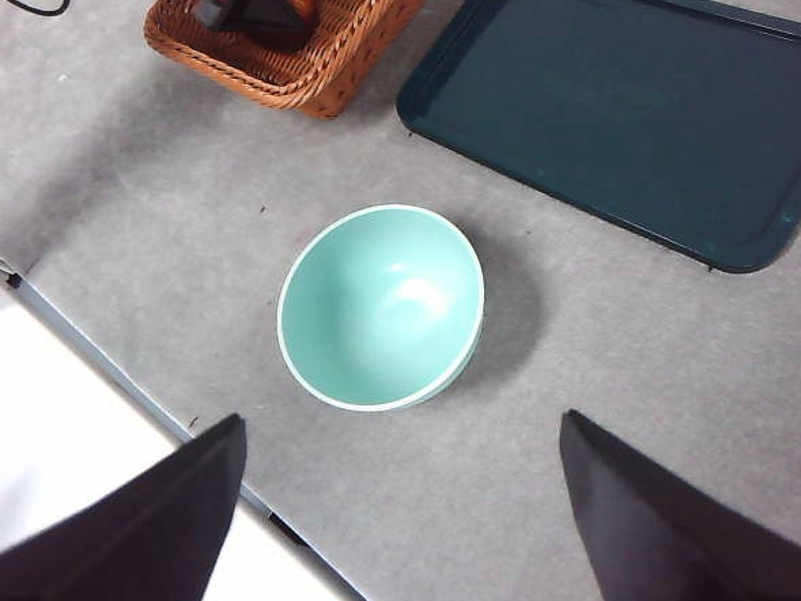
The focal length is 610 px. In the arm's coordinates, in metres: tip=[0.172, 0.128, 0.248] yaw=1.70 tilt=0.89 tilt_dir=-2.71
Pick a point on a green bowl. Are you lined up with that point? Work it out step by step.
Green bowl: at (384, 294)
Where the gripper would land, going straight down: (552, 532)
Offset right in the image: about -0.091 m
Offset up in the image: about 0.144 m
Image right, in the arm's axes = (cos(yaw), sin(yaw)) = (cos(1.70), sin(1.70)) = (-0.129, 0.992)
Image up, in the arm's axes = (-sin(yaw), cos(yaw)) = (-0.992, -0.129)
Move = offset right * image right + offset up * image up = -0.091 * (-0.129, 0.992) + 0.144 * (-0.992, -0.129) = (-0.131, -0.109) m
New position = tip + move = (0.172, 0.128) + (-0.131, -0.109) = (0.041, 0.019) m
Distance to move = sqrt((-0.131)^2 + (-0.109)^2) = 0.170 m
Lined up (within 0.02 m)? 0.170 >= 0.02, so no
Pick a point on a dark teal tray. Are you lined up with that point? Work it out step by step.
Dark teal tray: at (665, 110)
Where the gripper would land, going straight down: (552, 532)
Offset right in the image: about 0.095 m
Offset up in the image: about 0.239 m
Image right, in the arm's axes = (cos(yaw), sin(yaw)) = (cos(1.70), sin(1.70)) = (-0.129, 0.992)
Image up, in the arm's axes = (-sin(yaw), cos(yaw)) = (-0.992, -0.129)
Move = offset right * image right + offset up * image up = 0.095 * (-0.129, 0.992) + 0.239 * (-0.992, -0.129) = (-0.249, 0.063) m
New position = tip + move = (0.172, 0.128) + (-0.249, 0.063) = (-0.077, 0.191) m
Distance to move = sqrt((-0.249)^2 + 0.063^2) = 0.257 m
Lined up (within 0.02 m)? 0.257 >= 0.02, so no
